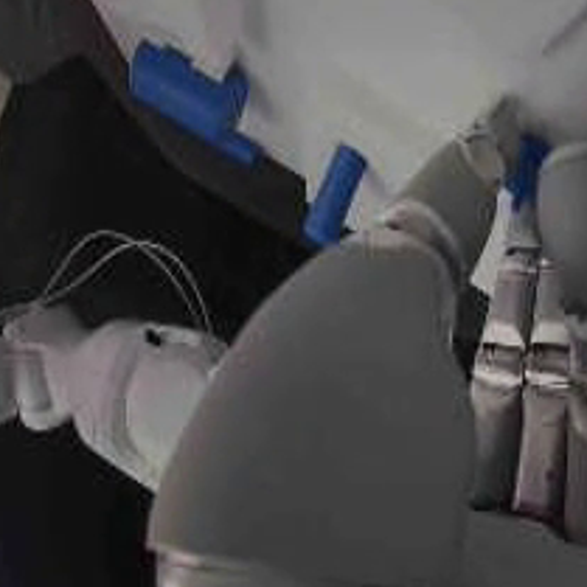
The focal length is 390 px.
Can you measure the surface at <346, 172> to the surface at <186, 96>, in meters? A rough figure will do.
Straight line: 0.10 meters.
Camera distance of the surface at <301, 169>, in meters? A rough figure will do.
Somewhere near 0.28 meters.
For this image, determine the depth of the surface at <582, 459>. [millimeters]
Its depth is about 63 millimeters.
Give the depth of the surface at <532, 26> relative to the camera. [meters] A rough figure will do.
About 0.07 meters.
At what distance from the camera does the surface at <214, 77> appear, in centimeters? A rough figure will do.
It's 19 centimeters away.
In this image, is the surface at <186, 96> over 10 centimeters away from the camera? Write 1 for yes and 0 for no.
1
